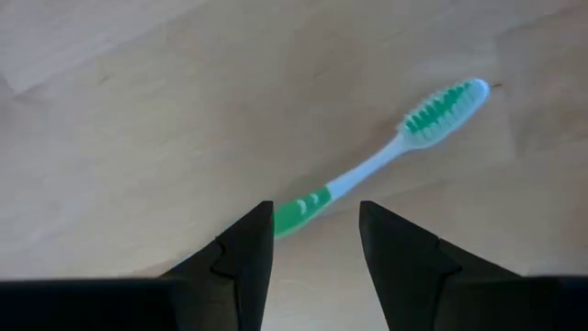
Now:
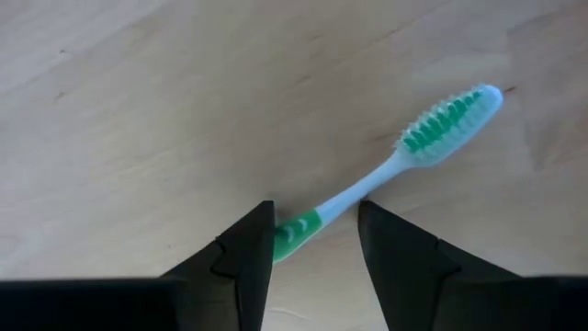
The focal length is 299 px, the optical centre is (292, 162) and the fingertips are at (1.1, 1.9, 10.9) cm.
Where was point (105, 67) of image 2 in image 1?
[145, 56]
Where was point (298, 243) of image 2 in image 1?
[308, 216]
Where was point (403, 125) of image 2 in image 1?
[405, 110]
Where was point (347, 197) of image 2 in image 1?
[355, 175]
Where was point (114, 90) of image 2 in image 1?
[153, 76]
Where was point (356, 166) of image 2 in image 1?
[363, 148]
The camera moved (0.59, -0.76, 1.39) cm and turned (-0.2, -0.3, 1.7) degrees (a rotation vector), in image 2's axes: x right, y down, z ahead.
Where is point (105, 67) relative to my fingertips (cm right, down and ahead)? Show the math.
Same point in image 1: (145, 56)
Lens distortion: small
Without the rotation = (145, 56) rotated by (0.2, 0.3, -1.7) degrees = (144, 59)
Shift in x = 144 − 105 = 39 px
Pixels from centre = 144 − 292 = -148 px
Depth = (focal length × move right − pixels from centre × move ahead) ÷ shift = (299 × 0.59 − (-148) × 1.39) ÷ 39 = (176.41 − (-205.72)) ÷ 39 = 382.13 ÷ 39 = 9.8 cm
Right of the camera = (x − centre x) × depth ÷ focal length = (105 − 292) × 9.8 ÷ 299 = -6.1 cm
Down from the camera = (y − centre y) × depth ÷ focal length = (67 − 162) × 9.8 ÷ 299 = -3.1 cm
Offset = (right, down, depth) − fingertips = (-6.1, -3.1, 9.8) − (1.1, 1.9, 10.9) = (-7.2, -5.0, -1.1) cm
Between the fingers? no
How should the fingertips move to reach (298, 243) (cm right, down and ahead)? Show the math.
Same point in image 1: (308, 216)
Lens distortion: small
Without the rotation = (308, 216) rotated by (0.2, 0.3, -1.7) degrees = (311, 214)
Shift in y = 214 − 243 = -29 px
Pixels from centre = 214 − 162 = 52 px
Depth = (focal length × move down − pixels from centre × move ahead) ÷ shift = (299 × (-0.76) − 52 × 1.39) ÷ (-29) = (-227.24 − 72.28) ÷ (-29) = -299.52 ÷ (-29) = 10.3 cm
Right of the camera = (x − centre x) × depth ÷ focal length = (298 − 292) × 10.3 ÷ 299 = 0.2 cm
Down from the camera = (y − centre y) × depth ÷ focal length = (243 − 162) × 10.3 ÷ 299 = 2.8 cm
Offset = (right, down, depth) − fingertips = (0.2, 2.8, 10.3) − (1.1, 1.9, 10.9) = (-0.9, 0.9, -0.6) cm
Between the fingers? yes
